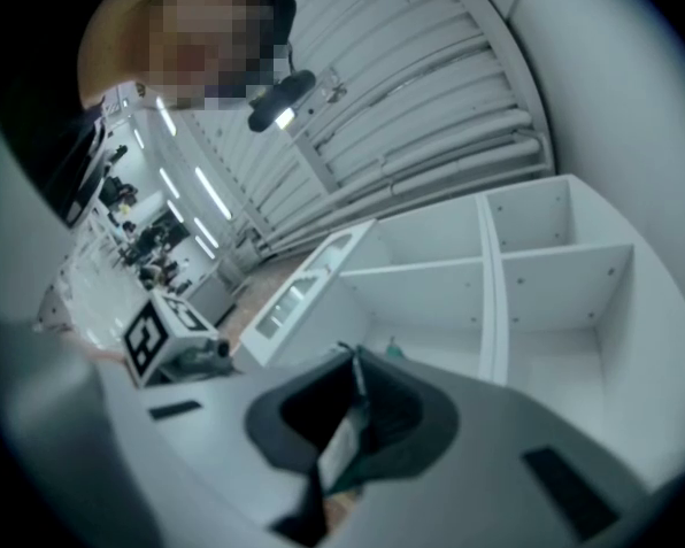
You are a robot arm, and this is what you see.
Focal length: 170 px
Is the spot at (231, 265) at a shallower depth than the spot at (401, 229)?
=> no
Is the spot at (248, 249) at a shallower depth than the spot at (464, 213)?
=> no
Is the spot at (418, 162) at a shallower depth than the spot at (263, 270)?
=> yes
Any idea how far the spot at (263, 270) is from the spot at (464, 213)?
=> ~314.9 cm
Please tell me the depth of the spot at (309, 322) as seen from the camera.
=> ~44.5 cm
